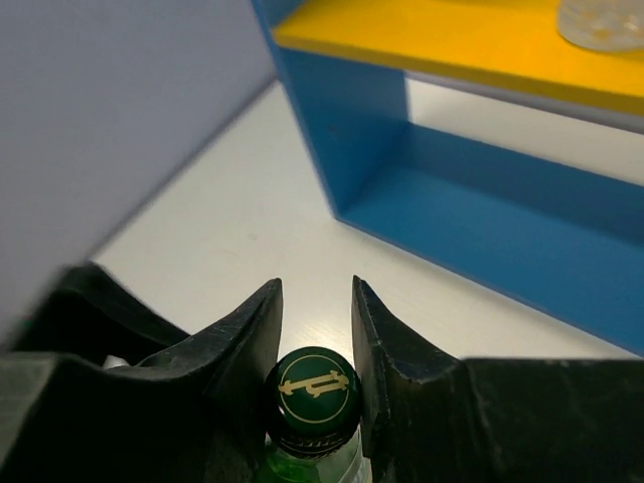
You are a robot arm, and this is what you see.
Prompt: Is the spot at (407, 178) less than 1000 millimeters out from the lens? Yes or no?
Response: Yes.

Prompt: Give me the range from the camera to the green bottle located at (313, 394). Use mm. Reply in plain English.
Response: From where the picture was taken, the green bottle located at (313, 394) is about 100 millimeters away.

Prompt: At what distance from the camera does the spot at (212, 387) appear (mm)? Reply in plain English.
Response: The spot at (212, 387) has a depth from the camera of 66 millimeters.

Prompt: Could you work out the distance between the green bottle located at (313, 394) and the spot at (501, 212) (mm)? Reply in plain English.
Response: The green bottle located at (313, 394) and the spot at (501, 212) sit about 447 millimeters from each other.

Prompt: Along the viewing direction, how far away is the spot at (501, 212) (mm)? Reply in plain English.
Response: The image puts the spot at (501, 212) at a depth of 485 millimeters.

Prompt: i need the depth for the spot at (469, 318)
Use mm. Reply in plain English.
Response: The distance between the camera and the spot at (469, 318) comes out to 434 millimeters.

Prompt: Tell me: the spot at (74, 290) or the spot at (296, 438), which is nearer the camera? Reply in plain English.
Response: In the comparison between the spot at (74, 290) and the spot at (296, 438), the closer to the camera is the spot at (296, 438).

Prompt: Would the spot at (478, 133) be more than 1000 millimeters from the camera in this shot? Yes or no?
Response: No.

